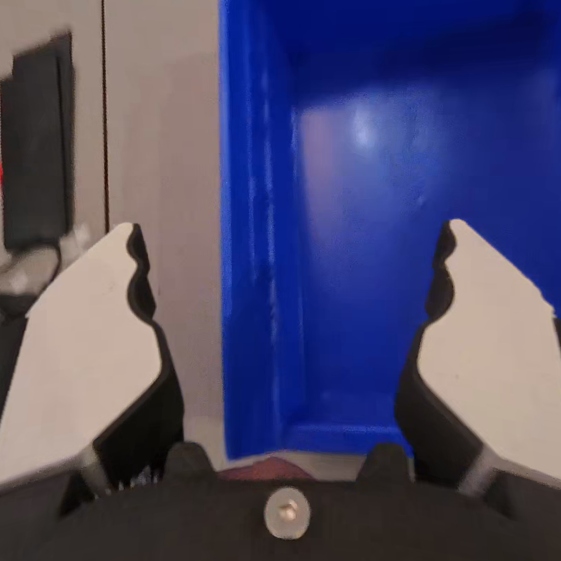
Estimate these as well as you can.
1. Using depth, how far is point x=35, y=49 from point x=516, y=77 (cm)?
It's about 44.0 cm.
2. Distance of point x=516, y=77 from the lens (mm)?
245 mm.
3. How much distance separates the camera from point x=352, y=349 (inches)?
That's 10.5 in.
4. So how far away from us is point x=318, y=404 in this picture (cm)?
Somewhere near 27.1 cm.
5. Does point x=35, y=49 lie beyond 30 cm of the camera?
yes
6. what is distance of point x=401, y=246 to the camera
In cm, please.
About 26.0 cm.
